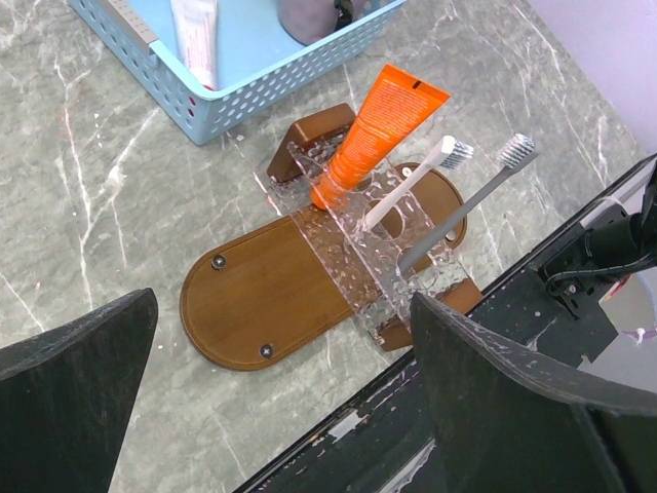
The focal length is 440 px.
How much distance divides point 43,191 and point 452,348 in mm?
345

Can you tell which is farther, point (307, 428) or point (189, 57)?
point (189, 57)

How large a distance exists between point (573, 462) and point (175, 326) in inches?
12.44

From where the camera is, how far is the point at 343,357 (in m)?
0.385

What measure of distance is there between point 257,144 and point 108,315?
1.117 ft

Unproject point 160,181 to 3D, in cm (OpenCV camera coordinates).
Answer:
(-14.6, -5.7, 37.6)

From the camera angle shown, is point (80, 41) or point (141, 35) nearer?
point (141, 35)

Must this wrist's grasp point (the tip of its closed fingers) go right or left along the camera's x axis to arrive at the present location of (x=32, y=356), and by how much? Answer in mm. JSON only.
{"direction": "left", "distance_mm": 43}

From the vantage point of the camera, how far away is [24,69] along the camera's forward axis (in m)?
0.363

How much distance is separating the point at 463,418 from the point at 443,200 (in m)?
0.378

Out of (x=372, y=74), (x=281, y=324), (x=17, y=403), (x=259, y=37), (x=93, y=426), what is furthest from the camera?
(x=372, y=74)

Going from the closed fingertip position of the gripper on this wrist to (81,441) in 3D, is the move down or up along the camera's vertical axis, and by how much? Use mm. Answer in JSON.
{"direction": "down", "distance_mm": 25}

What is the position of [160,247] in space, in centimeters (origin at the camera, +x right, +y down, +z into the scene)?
(-13.8, 0.0, 35.6)

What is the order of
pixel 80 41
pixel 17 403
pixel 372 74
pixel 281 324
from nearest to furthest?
pixel 17 403 → pixel 281 324 → pixel 80 41 → pixel 372 74

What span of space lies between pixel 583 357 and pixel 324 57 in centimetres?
41.9

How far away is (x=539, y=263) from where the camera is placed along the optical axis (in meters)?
0.521

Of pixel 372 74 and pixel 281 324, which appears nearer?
pixel 281 324

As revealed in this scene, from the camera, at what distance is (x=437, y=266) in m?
0.351

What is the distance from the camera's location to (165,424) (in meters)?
0.311

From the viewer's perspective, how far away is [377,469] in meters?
0.360

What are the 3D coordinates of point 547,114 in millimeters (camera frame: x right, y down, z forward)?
(307, -185, 641)

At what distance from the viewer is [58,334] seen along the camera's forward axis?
0.096m

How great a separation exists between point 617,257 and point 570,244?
0.048 metres

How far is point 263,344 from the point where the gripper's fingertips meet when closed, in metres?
0.197

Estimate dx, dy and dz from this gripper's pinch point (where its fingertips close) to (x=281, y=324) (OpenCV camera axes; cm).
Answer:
(-2.1, 4.2, 19.7)

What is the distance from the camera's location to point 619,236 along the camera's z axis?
19.90 inches

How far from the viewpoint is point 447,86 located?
1.890 ft
